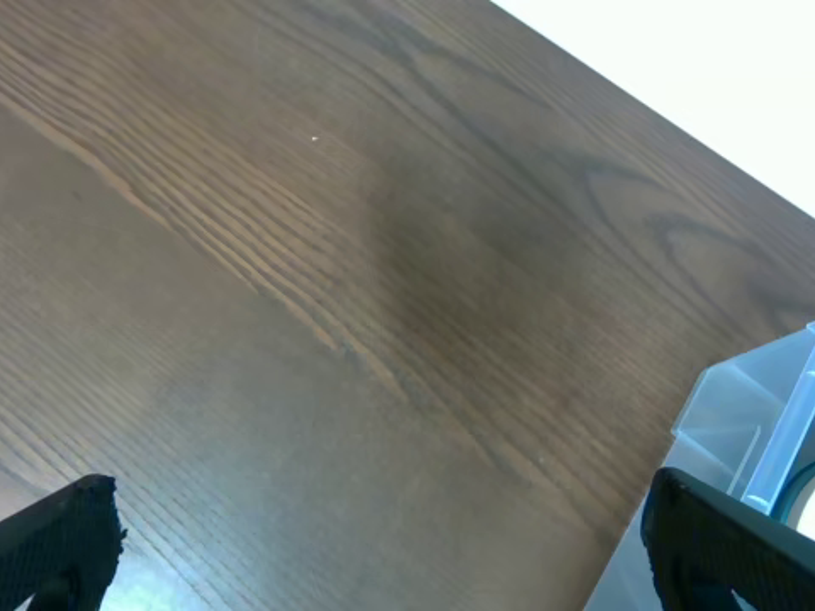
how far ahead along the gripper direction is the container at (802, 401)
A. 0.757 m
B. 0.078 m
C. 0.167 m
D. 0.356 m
C.
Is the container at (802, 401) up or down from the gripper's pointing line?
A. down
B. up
A.
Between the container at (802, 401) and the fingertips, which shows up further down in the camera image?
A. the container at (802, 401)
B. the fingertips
B.
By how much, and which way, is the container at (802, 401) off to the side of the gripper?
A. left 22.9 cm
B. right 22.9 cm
B.
